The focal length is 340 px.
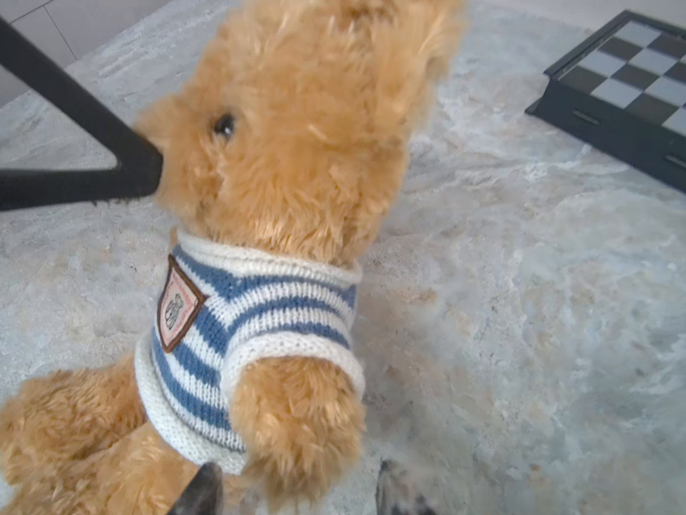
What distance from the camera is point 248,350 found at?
11.4cm

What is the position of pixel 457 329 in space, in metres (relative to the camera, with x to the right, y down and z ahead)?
(0.080, 0.050, 0.258)

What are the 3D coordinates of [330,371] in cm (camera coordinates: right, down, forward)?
(-0.5, 3.7, 11.5)

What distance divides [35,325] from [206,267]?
0.234 metres

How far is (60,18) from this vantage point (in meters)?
0.482

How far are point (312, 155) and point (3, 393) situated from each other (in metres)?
0.294

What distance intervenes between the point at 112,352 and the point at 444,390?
246 mm

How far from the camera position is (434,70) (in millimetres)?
130

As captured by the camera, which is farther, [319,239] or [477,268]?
[477,268]

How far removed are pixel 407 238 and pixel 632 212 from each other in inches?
7.00

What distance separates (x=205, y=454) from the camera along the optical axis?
0.128 m

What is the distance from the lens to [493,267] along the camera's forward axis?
0.937ft

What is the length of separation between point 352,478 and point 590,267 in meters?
0.228

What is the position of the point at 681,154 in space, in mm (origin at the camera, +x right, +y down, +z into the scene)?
(254, -71, 312)

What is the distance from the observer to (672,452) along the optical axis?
8.73 inches

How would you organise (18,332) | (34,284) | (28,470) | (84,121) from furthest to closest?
(34,284) > (18,332) > (28,470) > (84,121)

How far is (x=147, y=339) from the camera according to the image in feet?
0.554

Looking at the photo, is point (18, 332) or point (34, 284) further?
point (34, 284)

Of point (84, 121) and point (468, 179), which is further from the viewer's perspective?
point (468, 179)

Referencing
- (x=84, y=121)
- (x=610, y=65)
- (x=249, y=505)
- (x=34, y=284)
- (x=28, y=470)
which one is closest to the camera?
(x=84, y=121)

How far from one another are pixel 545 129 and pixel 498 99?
5.5 centimetres

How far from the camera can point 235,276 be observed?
134 millimetres

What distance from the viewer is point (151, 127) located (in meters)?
0.126
